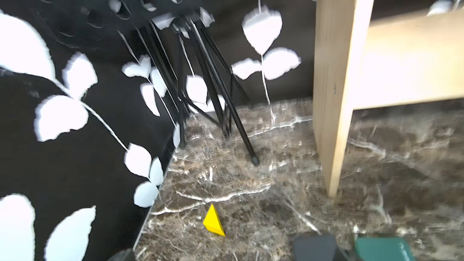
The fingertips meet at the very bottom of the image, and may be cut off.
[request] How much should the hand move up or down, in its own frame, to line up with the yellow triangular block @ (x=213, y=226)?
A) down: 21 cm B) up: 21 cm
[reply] A) down: 21 cm
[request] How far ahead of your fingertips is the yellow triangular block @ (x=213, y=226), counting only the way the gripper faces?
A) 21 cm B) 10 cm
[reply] A) 21 cm
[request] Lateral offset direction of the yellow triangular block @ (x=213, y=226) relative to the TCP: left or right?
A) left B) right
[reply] A) left
